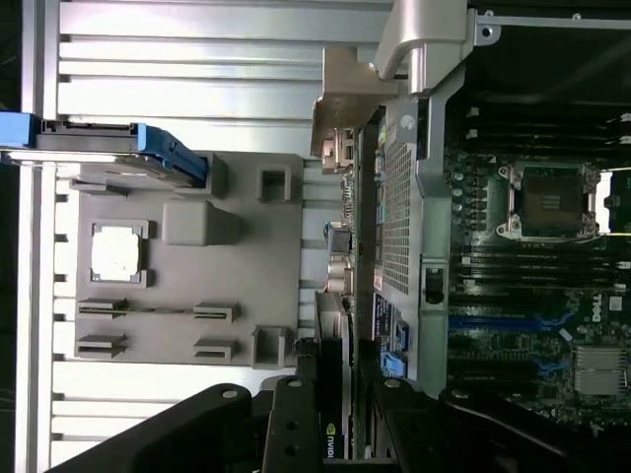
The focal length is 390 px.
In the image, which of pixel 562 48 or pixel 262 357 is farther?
pixel 262 357

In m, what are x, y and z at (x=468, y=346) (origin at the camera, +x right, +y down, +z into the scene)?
(0.146, 0.100, 0.365)

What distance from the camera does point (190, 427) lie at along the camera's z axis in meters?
0.086

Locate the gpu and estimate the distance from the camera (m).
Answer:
(332, 394), 0.134 m

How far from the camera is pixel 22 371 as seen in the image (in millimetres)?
384

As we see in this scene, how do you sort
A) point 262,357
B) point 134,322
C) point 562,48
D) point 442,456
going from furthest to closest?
point 134,322, point 262,357, point 562,48, point 442,456

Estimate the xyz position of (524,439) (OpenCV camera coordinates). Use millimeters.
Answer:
(46, 43, 83)

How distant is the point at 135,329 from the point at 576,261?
427mm

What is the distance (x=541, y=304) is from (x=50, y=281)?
0.480 meters

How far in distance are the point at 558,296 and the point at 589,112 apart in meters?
0.177

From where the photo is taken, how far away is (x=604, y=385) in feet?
1.182

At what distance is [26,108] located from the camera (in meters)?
0.378

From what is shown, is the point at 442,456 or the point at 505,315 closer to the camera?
the point at 442,456

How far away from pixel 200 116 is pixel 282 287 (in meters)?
0.187

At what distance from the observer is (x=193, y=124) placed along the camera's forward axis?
38.2 centimetres

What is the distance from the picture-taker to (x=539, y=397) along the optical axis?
1.199 ft

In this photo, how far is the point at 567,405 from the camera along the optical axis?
36.6 cm

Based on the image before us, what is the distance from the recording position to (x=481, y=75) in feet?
1.021
